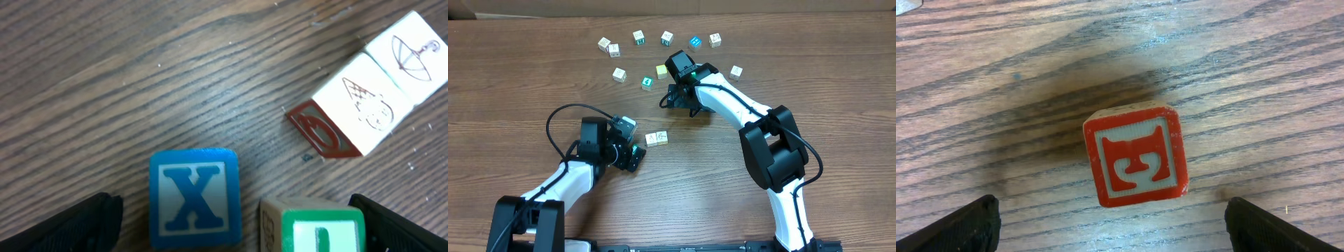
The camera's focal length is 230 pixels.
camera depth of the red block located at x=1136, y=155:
71 mm.
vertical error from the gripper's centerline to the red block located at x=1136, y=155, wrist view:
Up by 33 mm.
